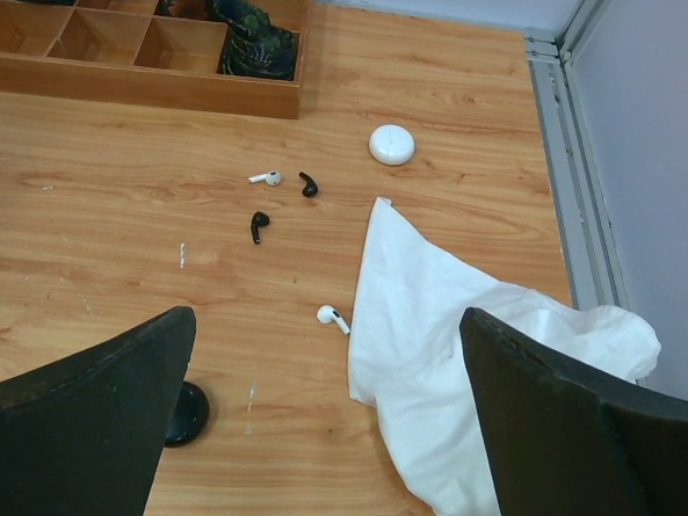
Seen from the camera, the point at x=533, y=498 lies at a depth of 9.4 cm.
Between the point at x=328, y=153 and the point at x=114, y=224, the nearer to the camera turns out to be the point at x=114, y=224.
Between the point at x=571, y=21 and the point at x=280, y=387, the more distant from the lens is the point at x=571, y=21.
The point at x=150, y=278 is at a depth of 40.6 cm.
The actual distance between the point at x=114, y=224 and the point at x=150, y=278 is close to 7.1 cm.
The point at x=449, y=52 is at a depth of 59.7 cm.
